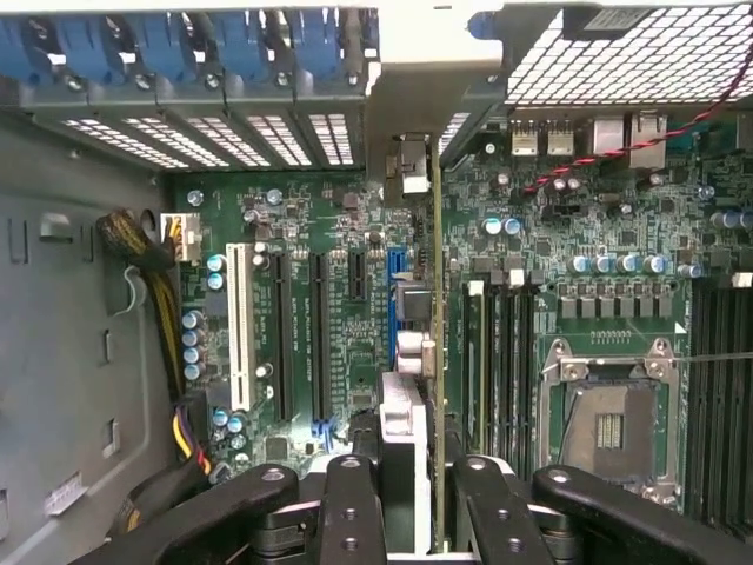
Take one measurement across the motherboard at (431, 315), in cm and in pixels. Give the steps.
Physical span ≈ 27.6 cm
Edge pixels: (183, 311), (692, 321)
Apparent span = √((692 - 183)² + (321 - 311)²) = 509 px
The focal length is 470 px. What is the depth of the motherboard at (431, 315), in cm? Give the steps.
Distance = focal length × physical span / apparent span = 470 × 27.6 / 509 = 25.5 cm
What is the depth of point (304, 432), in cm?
25.2
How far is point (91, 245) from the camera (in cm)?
18.2
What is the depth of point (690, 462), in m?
0.252
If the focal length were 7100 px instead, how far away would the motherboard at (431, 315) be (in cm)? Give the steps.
Distance = focal length × physical span / apparent span = 7100 × 27.6 / 509 = 385.0 cm
